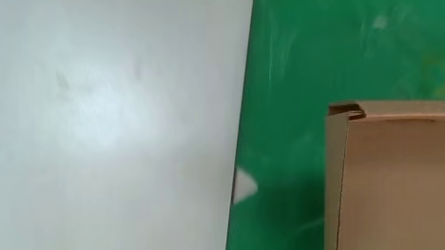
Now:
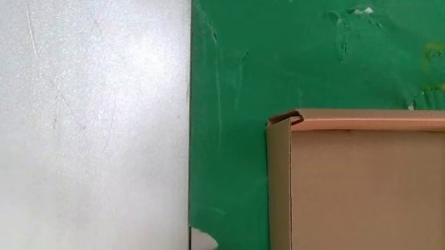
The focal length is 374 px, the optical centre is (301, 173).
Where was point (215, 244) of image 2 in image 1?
[256, 189]
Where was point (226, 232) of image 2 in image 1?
[265, 178]
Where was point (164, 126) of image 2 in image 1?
[224, 82]
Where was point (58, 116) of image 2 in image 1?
[141, 57]
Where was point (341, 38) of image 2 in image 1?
[363, 39]
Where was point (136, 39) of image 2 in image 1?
[209, 10]
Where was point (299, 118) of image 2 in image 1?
moved
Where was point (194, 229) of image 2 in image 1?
[239, 171]
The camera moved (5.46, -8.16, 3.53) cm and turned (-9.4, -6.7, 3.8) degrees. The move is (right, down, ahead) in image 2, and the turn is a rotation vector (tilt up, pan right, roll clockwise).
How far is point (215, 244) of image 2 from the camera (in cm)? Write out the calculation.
Match in image 1: (256, 189)
Lens distortion: small
With the camera's turn undone = (256, 189) rotated by (9.4, 6.7, -3.8) degrees = (299, 129)
Disparity in y = 129 - 244 = -115 px
Pixels from centre = 129 - 173 = -44 px
Depth = (focal length * move down - pixels from centre * move ahead) / disparity = (374 * (-8.16) - (-44) * 3.53) / (-115) = (-3051.84 - (-155.32)) / (-115) = -2896.52 / (-115) = 25.2 cm
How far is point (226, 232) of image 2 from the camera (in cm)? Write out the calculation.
Match in image 1: (265, 178)
Lens distortion: small
With the camera's turn undone = (265, 178) rotated by (9.4, 6.7, -3.8) degrees = (307, 117)
Disparity in y = 117 - 232 = -115 px
Pixels from centre = 117 - 173 = -56 px
Depth = (focal length * move down - pixels from centre * move ahead) / disparity = (374 * (-8.16) - (-56) * 3.53) / (-115) = (-3051.84 - (-197.68)) / (-115) = -2854.16 / (-115) = 24.8 cm
